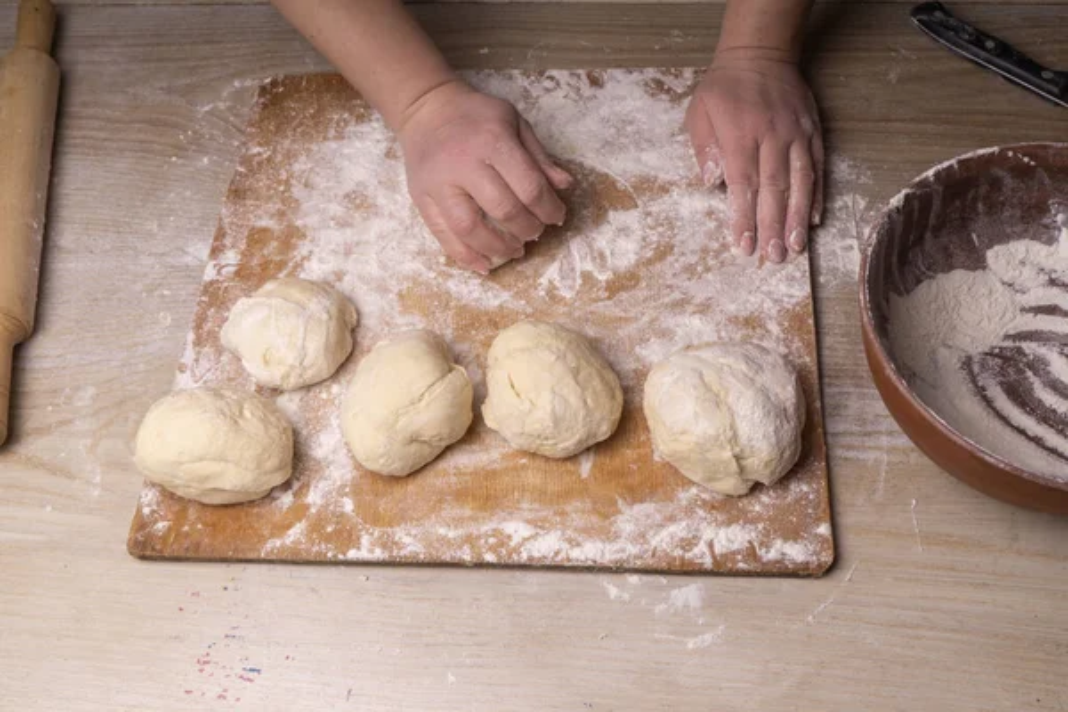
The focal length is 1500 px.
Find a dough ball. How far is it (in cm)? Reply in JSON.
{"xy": [727, 415], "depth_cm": 106.6}
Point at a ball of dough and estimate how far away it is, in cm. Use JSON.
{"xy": [214, 445], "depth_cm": 108.3}
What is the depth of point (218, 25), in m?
1.40
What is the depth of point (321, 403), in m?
1.16
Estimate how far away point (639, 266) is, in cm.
119.9
